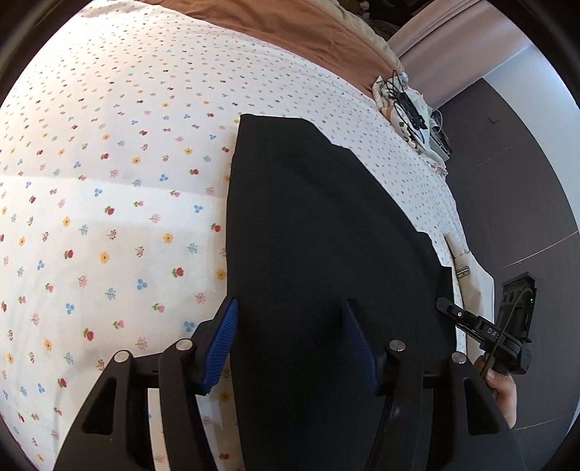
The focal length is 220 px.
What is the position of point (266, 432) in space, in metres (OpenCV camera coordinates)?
(-0.011, 0.099, 0.087)

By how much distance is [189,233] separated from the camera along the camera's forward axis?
16.0 cm

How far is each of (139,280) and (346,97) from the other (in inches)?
21.62

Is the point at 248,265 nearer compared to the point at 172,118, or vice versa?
the point at 248,265

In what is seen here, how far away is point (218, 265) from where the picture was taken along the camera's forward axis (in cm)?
16.4

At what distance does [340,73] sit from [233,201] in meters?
0.59

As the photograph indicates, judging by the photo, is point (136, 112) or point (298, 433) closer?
point (298, 433)

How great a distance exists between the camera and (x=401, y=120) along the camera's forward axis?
1.653 feet

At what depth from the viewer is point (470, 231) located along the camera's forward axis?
1.12 metres

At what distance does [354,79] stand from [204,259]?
2.192 feet

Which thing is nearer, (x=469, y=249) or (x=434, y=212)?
(x=434, y=212)

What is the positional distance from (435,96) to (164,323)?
1.86 metres

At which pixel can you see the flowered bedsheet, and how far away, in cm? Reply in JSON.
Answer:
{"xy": [108, 180], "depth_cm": 13.5}

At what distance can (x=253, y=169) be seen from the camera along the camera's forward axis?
0.17 meters

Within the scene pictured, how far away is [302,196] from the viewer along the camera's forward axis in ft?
0.55

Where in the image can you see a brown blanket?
[308, 32]

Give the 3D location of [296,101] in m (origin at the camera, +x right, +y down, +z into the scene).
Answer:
(0.014, -0.238, 0.318)

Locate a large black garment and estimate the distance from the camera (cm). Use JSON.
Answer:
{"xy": [308, 236], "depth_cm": 15.0}

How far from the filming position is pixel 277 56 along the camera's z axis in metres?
0.37

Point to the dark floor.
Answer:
(514, 174)

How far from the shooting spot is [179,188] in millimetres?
168
